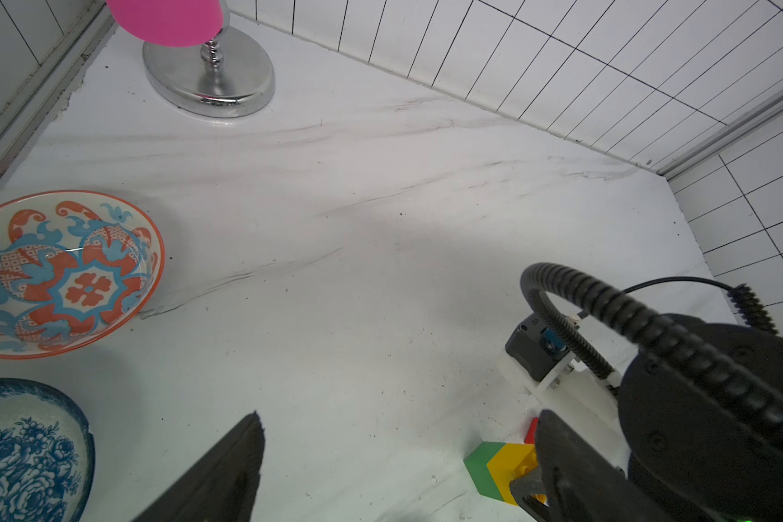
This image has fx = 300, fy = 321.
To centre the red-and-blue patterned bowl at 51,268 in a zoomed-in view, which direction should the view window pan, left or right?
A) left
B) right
A
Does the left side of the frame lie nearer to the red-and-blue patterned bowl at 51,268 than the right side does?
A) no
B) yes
B
